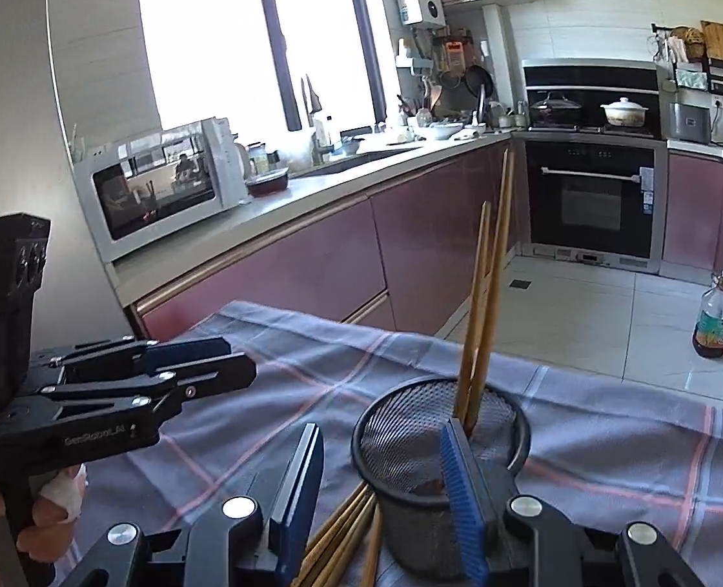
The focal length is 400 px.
Estimate the camera's range to the point at 425,402. 0.22m
Estimate the distance from the camera to the point at 539,265. 2.21m
How far back from the point at 656,161 is the point at 539,91 along the optical axis? 0.59m
